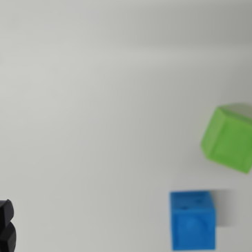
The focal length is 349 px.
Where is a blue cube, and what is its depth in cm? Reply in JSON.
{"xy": [193, 220], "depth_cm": 42.7}
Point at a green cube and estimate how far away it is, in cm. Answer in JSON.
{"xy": [233, 139], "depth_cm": 40.5}
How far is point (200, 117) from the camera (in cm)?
45.0
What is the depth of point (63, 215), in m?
0.476
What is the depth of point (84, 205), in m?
0.473
